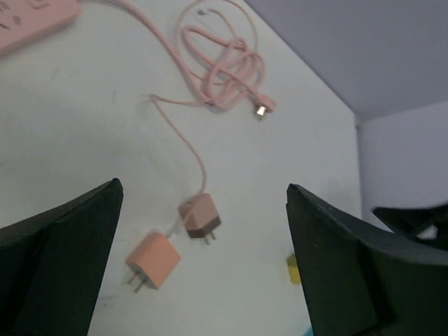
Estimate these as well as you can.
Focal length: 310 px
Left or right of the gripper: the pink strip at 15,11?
left

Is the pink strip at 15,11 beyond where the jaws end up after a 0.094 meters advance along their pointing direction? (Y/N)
Y

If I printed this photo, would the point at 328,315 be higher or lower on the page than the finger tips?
lower

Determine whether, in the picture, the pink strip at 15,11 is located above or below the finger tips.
above

